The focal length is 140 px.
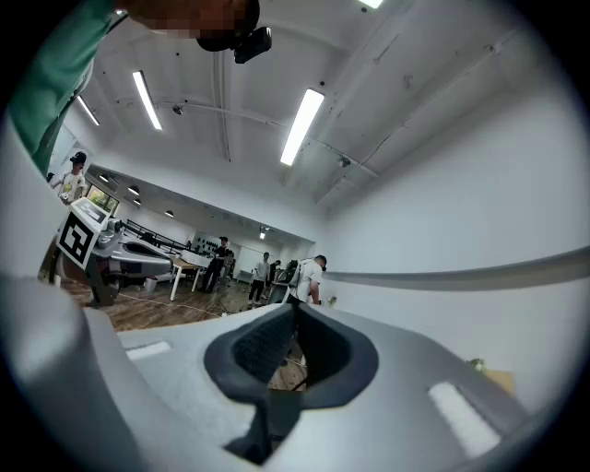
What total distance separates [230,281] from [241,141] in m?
5.733

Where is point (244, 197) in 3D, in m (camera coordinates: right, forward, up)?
(-1.225, 3.101, 0.918)

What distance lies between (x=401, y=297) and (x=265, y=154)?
3489 mm

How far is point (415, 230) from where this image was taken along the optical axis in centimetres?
127.1

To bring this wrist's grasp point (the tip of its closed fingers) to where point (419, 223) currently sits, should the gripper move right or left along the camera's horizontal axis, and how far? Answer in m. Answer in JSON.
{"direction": "right", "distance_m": 1.368}

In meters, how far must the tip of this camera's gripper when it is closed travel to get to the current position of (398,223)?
1.936

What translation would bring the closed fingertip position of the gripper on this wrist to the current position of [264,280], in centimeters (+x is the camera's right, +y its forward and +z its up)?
(-102.1, 410.6, -134.4)

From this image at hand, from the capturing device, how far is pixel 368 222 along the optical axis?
6.902ft

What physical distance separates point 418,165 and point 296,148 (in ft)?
5.602

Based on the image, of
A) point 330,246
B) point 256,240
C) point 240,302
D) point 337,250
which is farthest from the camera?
point 256,240

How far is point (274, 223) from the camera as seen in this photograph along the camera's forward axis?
3210mm

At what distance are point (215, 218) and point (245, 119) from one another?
5.081m

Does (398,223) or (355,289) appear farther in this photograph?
(355,289)

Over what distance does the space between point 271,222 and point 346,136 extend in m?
2.289

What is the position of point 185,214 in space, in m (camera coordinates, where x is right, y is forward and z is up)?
(-5.918, 6.217, 1.188)

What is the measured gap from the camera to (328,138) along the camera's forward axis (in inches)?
78.06

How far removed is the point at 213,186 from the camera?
291.5 cm

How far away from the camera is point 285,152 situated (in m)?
1.926

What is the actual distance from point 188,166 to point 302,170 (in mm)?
2894

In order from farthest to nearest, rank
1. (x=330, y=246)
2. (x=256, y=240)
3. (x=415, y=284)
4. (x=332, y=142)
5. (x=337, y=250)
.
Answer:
1. (x=256, y=240)
2. (x=330, y=246)
3. (x=337, y=250)
4. (x=332, y=142)
5. (x=415, y=284)

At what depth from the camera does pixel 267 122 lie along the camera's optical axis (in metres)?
1.732

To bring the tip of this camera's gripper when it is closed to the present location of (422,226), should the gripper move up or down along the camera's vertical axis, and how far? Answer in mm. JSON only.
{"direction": "up", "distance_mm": 164}

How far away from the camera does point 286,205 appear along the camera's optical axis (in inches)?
133.24

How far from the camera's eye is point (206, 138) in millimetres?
2665

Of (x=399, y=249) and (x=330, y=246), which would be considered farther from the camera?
(x=330, y=246)

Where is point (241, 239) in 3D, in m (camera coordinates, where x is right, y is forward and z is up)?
(-2.601, 6.347, -0.128)

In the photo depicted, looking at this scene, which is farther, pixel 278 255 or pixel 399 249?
pixel 278 255
